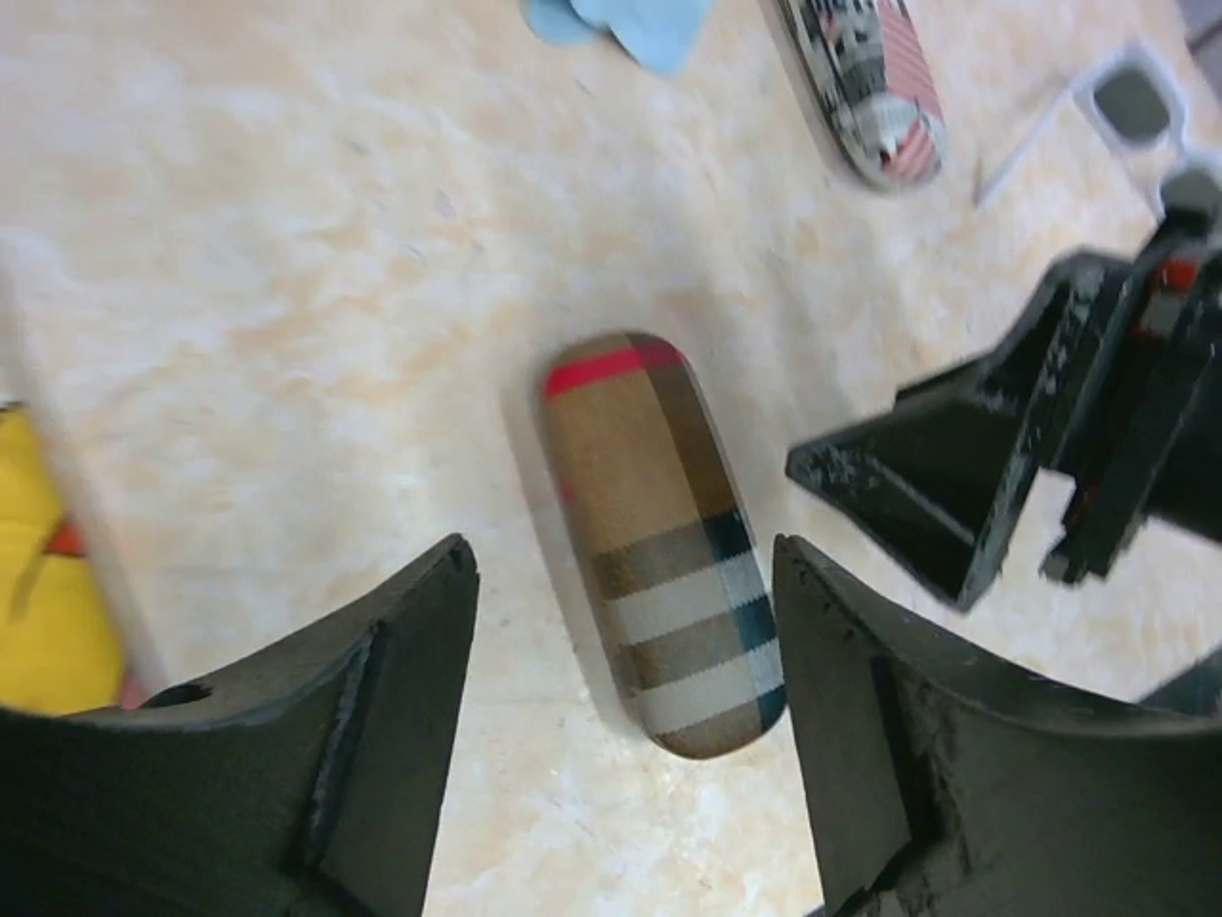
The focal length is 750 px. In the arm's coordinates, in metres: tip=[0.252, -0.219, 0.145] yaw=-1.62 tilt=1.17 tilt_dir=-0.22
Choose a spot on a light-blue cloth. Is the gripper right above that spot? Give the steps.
Light-blue cloth: at (655, 29)
Where the gripper would land: (485, 603)
Offset right in the picture ≈ 0.061 m
Offset up in the picture ≈ 0.264 m
Picture right, in the arm's axes = (cos(yaw), sin(yaw)) = (cos(-1.62), sin(-1.62)) = (-0.049, -0.999)
Picture up, in the arm's axes = (-sin(yaw), cos(yaw)) = (0.999, -0.049)
Move = offset right × picture right + offset up × picture up = 0.061 × (-0.049, -0.999) + 0.264 × (0.999, -0.049) = (0.261, -0.074) m
Goal = tip + move = (0.252, -0.219) + (0.261, -0.074) = (0.513, -0.293) m
Distance to move = √(0.261² + (-0.074)²) = 0.271 m
Lined up (within 0.02 m)? 0.271 ≥ 0.02, so no
